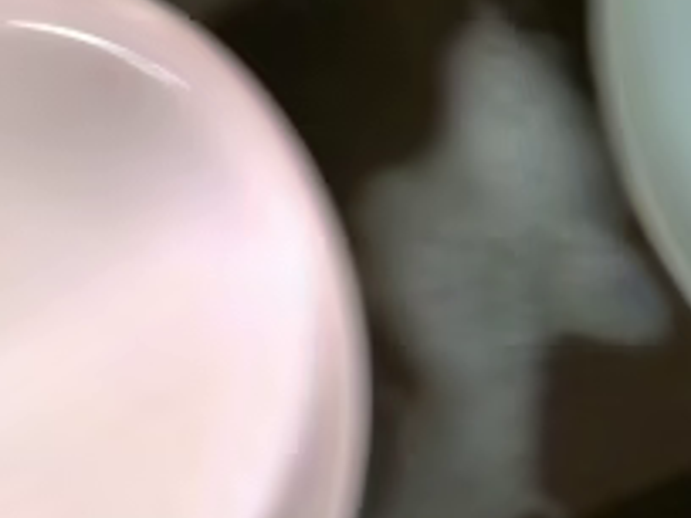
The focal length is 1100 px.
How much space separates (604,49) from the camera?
0.632ft

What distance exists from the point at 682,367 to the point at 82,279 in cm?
12.2

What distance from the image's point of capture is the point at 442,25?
0.227 m

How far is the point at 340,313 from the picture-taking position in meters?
0.210

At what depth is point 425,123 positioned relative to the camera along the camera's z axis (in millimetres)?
226

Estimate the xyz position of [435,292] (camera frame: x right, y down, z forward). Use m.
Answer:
(0.017, 0.006, 0.224)

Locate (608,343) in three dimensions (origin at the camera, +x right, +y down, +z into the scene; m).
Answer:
(0.048, 0.016, 0.217)

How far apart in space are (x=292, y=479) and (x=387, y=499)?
19mm

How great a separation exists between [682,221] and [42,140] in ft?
0.443

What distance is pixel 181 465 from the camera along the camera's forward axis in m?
0.232

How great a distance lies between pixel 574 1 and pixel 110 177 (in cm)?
10.3

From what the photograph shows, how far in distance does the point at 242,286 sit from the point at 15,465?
6.6 cm

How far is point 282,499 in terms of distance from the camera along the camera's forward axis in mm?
225

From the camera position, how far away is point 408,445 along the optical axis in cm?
22.3

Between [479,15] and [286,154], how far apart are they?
0.050 m

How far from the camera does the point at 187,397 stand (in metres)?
0.232

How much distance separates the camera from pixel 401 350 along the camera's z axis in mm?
224

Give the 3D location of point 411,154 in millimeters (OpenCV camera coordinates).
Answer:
(13, -21, 226)
